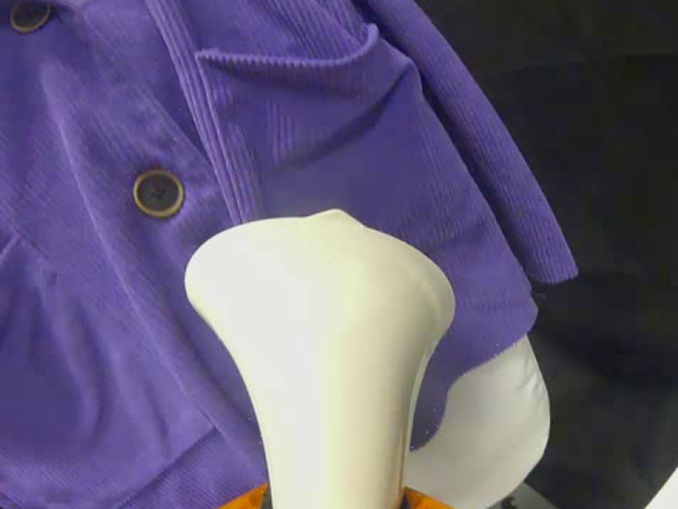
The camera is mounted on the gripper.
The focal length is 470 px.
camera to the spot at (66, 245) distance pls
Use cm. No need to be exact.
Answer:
17 centimetres.
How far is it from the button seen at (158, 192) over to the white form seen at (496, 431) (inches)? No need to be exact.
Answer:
9 inches.
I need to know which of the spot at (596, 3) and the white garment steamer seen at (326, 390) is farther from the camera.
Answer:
The spot at (596, 3).
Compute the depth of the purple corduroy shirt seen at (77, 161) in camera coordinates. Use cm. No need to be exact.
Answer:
16 centimetres.
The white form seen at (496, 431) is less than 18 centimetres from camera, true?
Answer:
No.
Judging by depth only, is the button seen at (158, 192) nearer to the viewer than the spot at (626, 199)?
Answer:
Yes.
